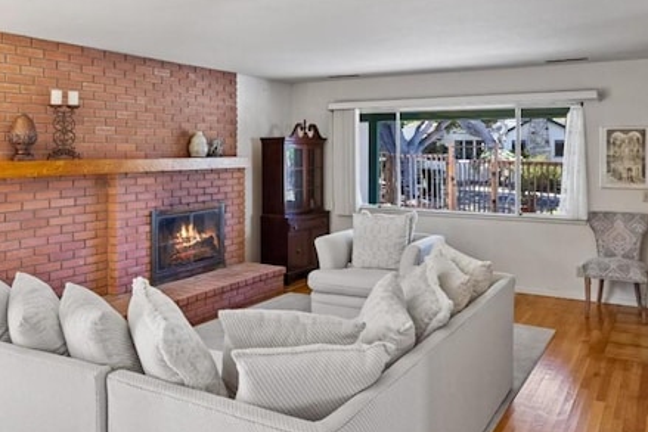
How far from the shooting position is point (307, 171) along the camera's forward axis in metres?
6.98

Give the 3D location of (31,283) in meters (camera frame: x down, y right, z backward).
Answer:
(0.29, -1.27, -2.63)

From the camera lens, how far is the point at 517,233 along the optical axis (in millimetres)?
6109

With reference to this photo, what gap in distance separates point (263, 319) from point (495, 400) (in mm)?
1697

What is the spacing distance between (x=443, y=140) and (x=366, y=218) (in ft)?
5.85

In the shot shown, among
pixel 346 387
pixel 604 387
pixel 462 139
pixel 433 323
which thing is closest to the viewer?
pixel 346 387

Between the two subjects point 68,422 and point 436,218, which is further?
point 436,218

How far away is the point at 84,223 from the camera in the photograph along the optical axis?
5004 mm

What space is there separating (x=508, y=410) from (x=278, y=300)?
9.33 ft

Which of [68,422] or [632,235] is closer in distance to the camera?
[68,422]

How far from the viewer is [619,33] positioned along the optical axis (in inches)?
164

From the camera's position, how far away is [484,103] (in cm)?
610

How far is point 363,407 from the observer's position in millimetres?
1796

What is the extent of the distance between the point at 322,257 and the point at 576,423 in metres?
2.58

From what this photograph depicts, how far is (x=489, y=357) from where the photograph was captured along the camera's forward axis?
306 centimetres

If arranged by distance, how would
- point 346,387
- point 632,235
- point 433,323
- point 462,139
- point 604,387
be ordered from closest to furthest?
point 346,387, point 433,323, point 604,387, point 632,235, point 462,139

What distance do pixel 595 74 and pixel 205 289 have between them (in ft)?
13.7

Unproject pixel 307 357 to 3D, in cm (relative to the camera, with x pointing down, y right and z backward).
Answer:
(43, -5, -185)

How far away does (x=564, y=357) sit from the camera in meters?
4.14

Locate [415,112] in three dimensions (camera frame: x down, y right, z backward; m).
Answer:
(-1.18, 1.04, -6.65)

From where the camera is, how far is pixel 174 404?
1.88m

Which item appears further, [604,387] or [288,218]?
[288,218]

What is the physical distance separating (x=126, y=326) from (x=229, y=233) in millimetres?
4207
